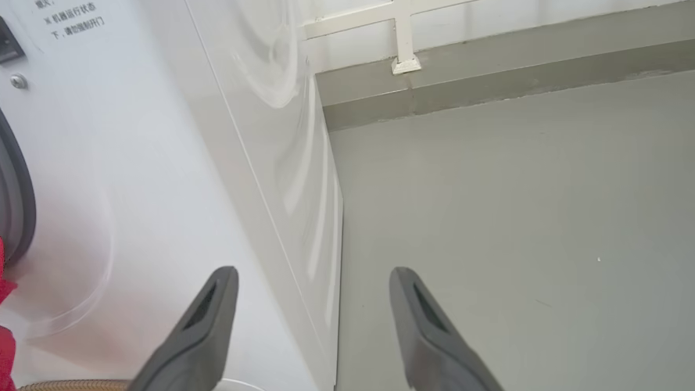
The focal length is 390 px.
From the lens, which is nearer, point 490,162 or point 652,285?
point 652,285

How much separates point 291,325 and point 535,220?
1.583 ft

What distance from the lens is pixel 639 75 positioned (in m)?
0.922

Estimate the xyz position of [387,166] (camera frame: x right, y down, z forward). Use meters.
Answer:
(0.084, -0.060, 0.846)

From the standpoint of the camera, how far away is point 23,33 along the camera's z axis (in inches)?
7.28

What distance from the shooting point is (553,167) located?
746 mm

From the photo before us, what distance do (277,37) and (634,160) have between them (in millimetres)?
662

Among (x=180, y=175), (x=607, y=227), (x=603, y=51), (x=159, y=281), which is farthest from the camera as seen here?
(x=603, y=51)

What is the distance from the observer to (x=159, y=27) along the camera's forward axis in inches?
7.16

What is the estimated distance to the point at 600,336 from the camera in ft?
1.587

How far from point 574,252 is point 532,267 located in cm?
6.5

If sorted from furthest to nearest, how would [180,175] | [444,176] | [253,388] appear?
[444,176]
[253,388]
[180,175]

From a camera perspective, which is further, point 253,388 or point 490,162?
point 490,162

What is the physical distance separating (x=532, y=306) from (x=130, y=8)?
552 millimetres

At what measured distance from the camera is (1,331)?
0.833ft

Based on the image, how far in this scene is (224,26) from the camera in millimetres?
262

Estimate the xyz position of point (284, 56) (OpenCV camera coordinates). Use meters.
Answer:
(-0.069, -0.151, 0.418)

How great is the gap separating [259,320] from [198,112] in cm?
18.2

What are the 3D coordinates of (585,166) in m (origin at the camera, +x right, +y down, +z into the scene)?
(0.424, -0.051, 0.735)

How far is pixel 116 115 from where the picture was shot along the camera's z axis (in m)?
0.197

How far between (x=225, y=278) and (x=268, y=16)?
1.158 feet

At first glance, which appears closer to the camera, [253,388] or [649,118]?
[253,388]

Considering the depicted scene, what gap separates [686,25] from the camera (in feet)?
3.052
